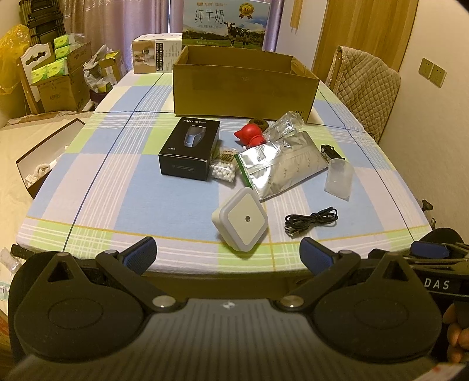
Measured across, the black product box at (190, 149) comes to seventy-nine millimetres.
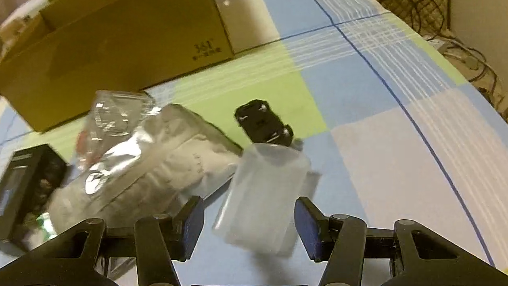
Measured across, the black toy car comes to thirty-three millimetres.
